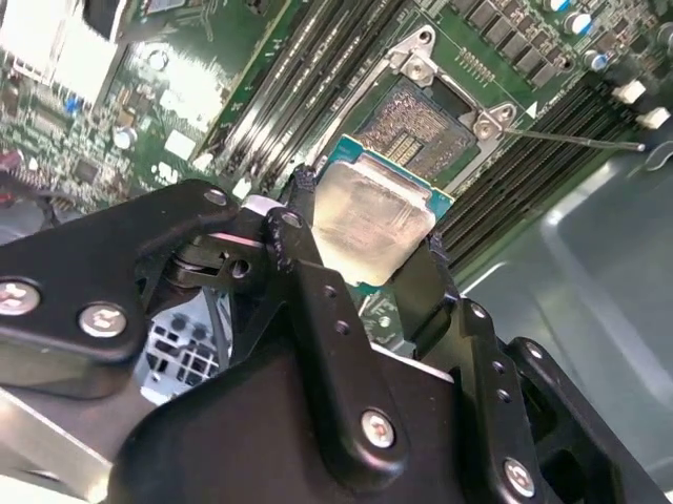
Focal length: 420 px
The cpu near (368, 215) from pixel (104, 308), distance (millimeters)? The 3D distance between the cpu near (368, 215) and pixel (104, 308) comes to 98 millimeters.
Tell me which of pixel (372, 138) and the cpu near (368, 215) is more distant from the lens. Comparing how far pixel (372, 138) and the cpu near (368, 215) are from the camera, the farther is pixel (372, 138).
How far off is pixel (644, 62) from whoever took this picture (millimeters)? The estimated depth of pixel (644, 62) from the camera is 193 millimeters.
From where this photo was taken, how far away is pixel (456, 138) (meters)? The depth of pixel (456, 138) is 0.211 meters.
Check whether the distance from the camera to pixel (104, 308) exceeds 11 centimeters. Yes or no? No.
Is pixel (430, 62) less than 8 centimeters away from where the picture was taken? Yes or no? No.
